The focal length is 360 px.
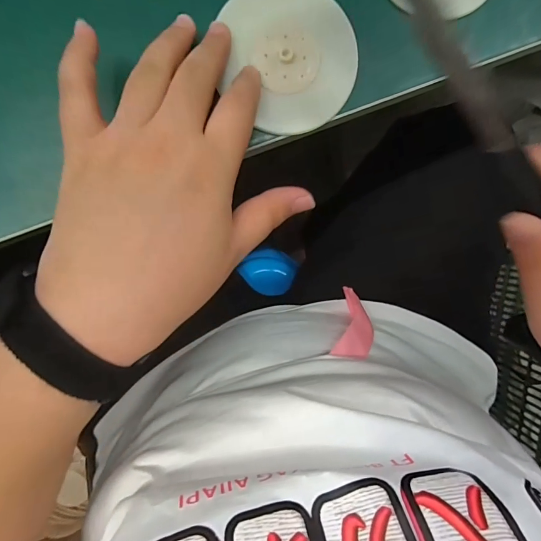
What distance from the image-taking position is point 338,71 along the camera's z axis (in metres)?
0.22

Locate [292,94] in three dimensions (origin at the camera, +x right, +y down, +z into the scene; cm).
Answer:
(1.3, -10.7, 21.7)

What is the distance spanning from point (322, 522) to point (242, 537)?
38mm

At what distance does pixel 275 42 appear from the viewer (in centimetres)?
21.0

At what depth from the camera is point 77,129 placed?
163 millimetres

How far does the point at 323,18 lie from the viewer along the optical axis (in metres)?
0.21

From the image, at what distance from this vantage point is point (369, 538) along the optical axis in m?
0.16

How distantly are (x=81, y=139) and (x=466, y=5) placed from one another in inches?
9.49

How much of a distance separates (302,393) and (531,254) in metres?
0.15

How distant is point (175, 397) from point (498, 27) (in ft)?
1.15

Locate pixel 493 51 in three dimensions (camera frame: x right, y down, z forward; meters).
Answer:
(0.142, -0.139, 0.226)

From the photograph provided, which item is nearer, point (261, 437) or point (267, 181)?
point (261, 437)

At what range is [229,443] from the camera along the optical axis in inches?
8.78

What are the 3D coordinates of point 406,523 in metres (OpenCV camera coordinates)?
(0.060, 0.111, 0.162)

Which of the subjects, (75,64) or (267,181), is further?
(267,181)

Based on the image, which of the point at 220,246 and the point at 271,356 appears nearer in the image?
the point at 220,246

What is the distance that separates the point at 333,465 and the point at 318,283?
0.27 metres

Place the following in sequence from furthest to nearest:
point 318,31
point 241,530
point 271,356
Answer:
1. point 271,356
2. point 318,31
3. point 241,530

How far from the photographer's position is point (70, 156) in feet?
0.54

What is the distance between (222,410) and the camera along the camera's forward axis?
0.827 ft

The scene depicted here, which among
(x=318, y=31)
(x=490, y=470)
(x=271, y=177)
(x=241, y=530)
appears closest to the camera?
(x=241, y=530)

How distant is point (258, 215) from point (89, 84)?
10.0 cm

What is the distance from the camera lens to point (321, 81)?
217mm
